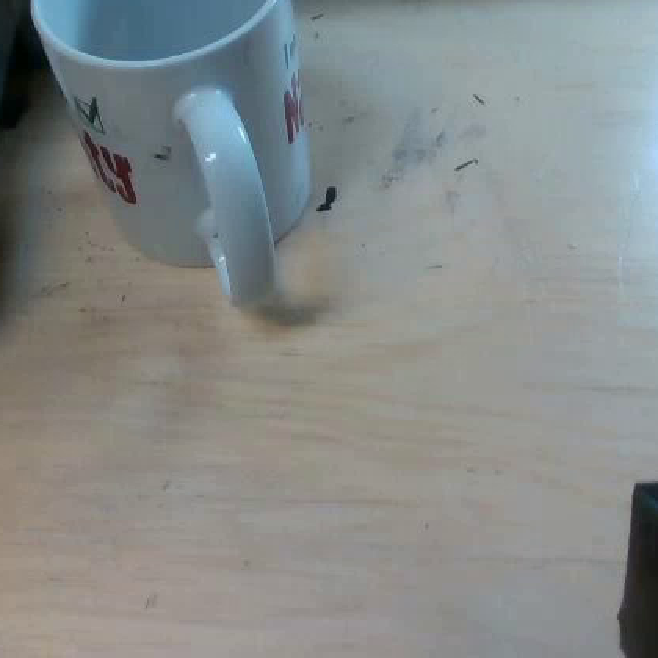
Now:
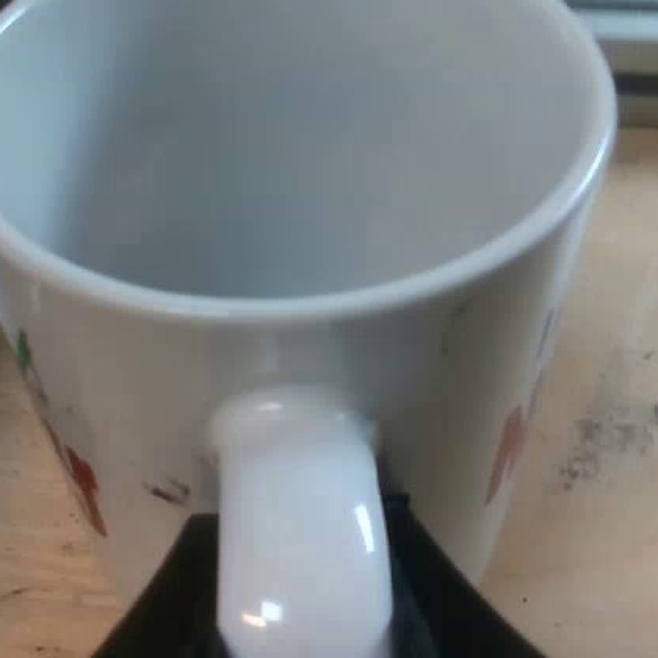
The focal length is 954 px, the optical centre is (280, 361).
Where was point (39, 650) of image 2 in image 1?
[82, 311]
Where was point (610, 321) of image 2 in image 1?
[411, 94]
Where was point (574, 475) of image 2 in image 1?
[390, 179]
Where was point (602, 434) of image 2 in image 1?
[406, 156]
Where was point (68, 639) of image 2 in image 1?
[98, 303]
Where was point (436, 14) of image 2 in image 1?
out of view
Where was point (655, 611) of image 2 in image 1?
[436, 240]
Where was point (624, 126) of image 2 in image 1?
out of view
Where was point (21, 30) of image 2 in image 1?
out of view
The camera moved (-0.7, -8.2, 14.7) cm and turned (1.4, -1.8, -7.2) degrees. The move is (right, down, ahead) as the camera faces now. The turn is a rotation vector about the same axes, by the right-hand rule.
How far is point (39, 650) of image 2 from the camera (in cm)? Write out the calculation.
In image 1: (82, 311)
Lens distortion: small
Corrected for the turn = (82, 311) rotated by (-1.4, 1.8, 7.2) degrees = (120, 312)
Disparity in y = 312 − 650 = -338 px
Pixels from centre = 312 − 361 = -49 px
Depth = (focal length × move down − pixels from centre × move ahead) / disparity = (954 × (-8.2) − (-49) × 14.7) / (-338) = (-7822.8 − (-720.3)) / (-338) = -7102.5 / (-338) = 21.0 cm
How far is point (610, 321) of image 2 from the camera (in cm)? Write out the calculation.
In image 1: (411, 94)
Lens distortion: small
Corrected for the turn = (411, 94) rotated by (-1.4, 1.8, 7.2) degrees = (472, 138)
Disparity in y = 138 − 321 = -183 px
Pixels from centre = 138 − 361 = -223 px
Depth = (focal length × move down − pixels from centre × move ahead) / disparity = (954 × (-8.2) − (-223) × 14.7) / (-183) = (-7822.8 − (-3278.1)) / (-183) = -4544.7 / (-183) = 24.8 cm
